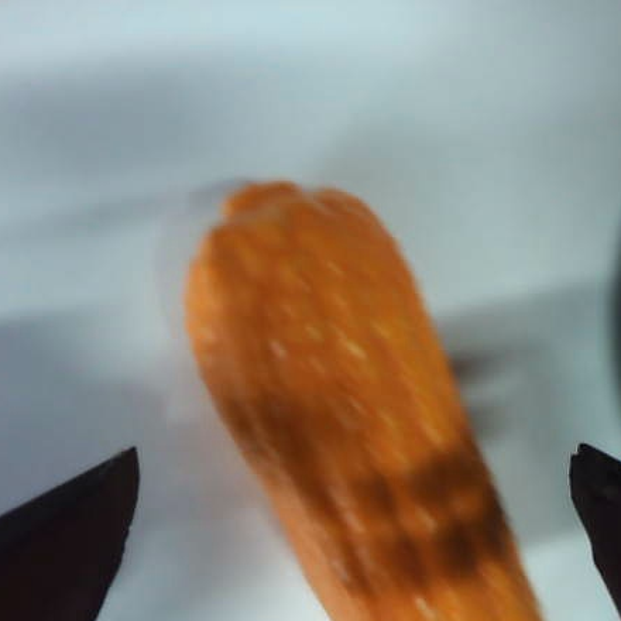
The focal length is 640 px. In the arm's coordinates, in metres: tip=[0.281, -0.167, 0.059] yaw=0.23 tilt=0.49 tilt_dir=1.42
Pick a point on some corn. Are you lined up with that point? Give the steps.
Corn: at (347, 466)
Where the gripper would land: (357, 469)
Gap right in the picture ≈ -0.004 m
Gap up in the picture ≈ 0.001 m
Picture right, in the arm's axes = (cos(yaw), sin(yaw)) = (cos(0.23), sin(0.23)) = (0.974, 0.228)
Picture up, in the arm's axes = (-sin(yaw), cos(yaw)) = (-0.228, 0.974)
Move = gap right * picture right + gap up * picture up = -0.004 * (0.974, 0.228) + 0.001 * (-0.228, 0.974) = (-0.004, 0.000) m
New position = tip + move = (0.281, -0.167) + (-0.004, 0.000) = (0.277, -0.167) m
Length of the move = sqrt((-0.004)^2 + 0.000^2) = 0.004 m
Lined up (within 0.02 m)? 0.004 < 0.02, so yes
